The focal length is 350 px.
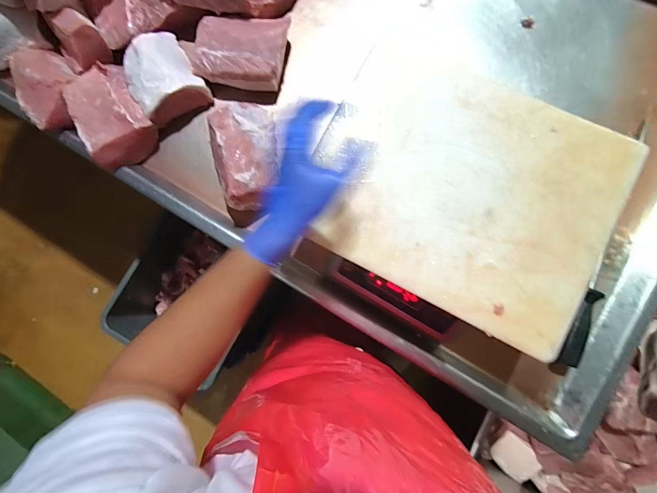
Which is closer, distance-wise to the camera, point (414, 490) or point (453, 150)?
point (414, 490)

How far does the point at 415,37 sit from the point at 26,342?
69.48 inches

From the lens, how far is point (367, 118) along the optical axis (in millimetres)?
468

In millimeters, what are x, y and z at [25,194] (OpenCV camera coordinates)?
(-1316, -230, 1430)

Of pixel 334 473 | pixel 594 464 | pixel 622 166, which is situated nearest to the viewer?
pixel 334 473

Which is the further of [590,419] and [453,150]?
[590,419]

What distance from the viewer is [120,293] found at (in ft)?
2.94

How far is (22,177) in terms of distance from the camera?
4.672ft

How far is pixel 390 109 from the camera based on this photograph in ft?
1.55

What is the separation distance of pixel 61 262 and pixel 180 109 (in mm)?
1230

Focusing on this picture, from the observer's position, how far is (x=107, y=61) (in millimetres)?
601

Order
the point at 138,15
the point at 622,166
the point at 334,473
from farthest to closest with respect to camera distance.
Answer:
the point at 138,15
the point at 622,166
the point at 334,473

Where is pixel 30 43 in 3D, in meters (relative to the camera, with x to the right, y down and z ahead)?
(-0.542, -0.369, 0.584)

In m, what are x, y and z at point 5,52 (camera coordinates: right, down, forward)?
(-0.618, -0.373, 0.612)

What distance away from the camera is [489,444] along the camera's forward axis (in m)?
0.98

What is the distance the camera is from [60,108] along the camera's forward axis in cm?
57.3

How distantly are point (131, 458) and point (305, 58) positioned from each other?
64.3 centimetres

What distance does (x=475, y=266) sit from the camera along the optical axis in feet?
1.46

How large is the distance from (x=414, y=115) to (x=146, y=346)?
419mm

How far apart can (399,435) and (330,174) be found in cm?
23.9

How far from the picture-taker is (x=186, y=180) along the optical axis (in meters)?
0.61

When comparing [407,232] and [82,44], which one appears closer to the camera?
[407,232]

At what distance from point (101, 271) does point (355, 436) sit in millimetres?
1642
